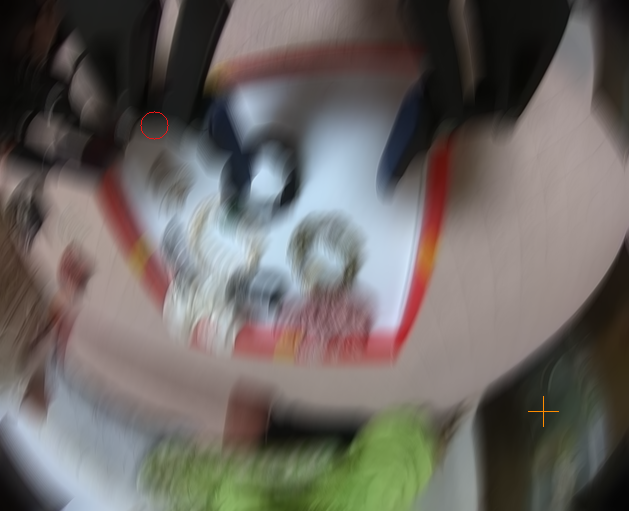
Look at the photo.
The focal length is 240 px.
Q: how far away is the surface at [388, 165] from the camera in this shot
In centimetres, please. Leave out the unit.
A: 10.1
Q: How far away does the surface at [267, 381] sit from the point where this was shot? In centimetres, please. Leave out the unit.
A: 42.5
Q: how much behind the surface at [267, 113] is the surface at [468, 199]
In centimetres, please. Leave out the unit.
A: 2.1
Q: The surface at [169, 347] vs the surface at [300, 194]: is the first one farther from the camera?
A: yes
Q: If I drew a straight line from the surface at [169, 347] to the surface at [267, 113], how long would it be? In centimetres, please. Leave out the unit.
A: 48.6
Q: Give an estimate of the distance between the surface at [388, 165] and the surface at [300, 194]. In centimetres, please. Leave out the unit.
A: 7.3
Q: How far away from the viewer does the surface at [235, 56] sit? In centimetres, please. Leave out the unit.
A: 10.8
